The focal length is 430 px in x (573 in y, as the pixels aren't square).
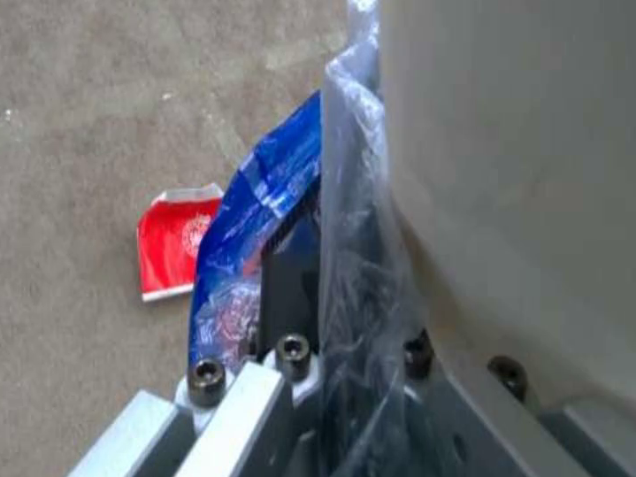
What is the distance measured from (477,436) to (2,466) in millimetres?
502

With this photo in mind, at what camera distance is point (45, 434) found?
0.441 meters

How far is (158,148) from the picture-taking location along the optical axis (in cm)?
66.3

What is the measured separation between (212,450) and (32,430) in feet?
1.569

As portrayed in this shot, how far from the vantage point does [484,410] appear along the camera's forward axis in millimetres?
80

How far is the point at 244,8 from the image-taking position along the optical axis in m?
0.910

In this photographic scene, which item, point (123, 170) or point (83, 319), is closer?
point (83, 319)

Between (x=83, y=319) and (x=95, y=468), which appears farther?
(x=83, y=319)

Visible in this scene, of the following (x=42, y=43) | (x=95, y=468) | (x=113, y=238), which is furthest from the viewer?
(x=42, y=43)

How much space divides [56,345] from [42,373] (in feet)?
0.093

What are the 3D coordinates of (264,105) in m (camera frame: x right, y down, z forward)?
(-0.100, -0.186, 0.807)

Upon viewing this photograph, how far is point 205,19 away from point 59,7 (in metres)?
0.258

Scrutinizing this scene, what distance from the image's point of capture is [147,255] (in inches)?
21.38

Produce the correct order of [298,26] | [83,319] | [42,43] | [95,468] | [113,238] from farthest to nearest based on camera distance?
[298,26], [42,43], [113,238], [83,319], [95,468]

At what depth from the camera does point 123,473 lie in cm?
6.9

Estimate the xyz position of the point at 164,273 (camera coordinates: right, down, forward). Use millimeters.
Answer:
(-198, 33, 549)

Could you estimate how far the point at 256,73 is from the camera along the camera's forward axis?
2.746 feet

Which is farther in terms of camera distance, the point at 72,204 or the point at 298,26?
the point at 298,26

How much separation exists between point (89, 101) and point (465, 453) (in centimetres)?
70.3

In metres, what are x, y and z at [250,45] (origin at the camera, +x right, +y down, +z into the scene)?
(-0.134, -0.290, 0.866)

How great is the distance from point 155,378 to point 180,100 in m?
0.369

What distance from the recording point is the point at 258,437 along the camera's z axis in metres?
0.077

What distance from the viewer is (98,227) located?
565mm
